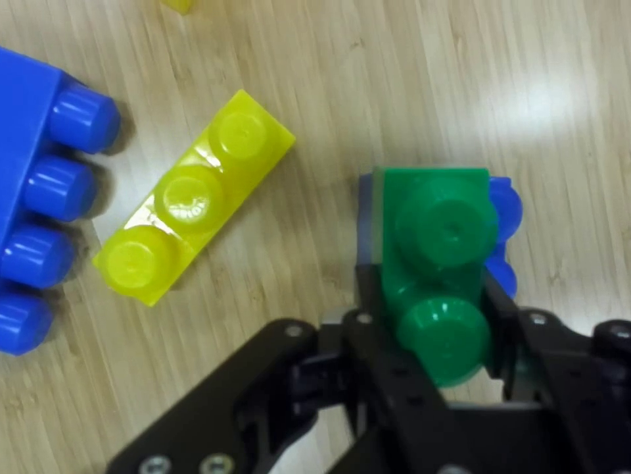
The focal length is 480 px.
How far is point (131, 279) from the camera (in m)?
0.180
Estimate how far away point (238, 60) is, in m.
0.232
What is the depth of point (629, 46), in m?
0.260
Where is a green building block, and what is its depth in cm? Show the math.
Location: (436, 221)
Edges: (381, 277), (482, 277)
Size in the image = 482 − 381 = 101 px
Actual size ≈ 2.9 cm
Depth = focal length × actual size ÷ size in the image = 480 × 2.9 ÷ 101 = 13.8 cm
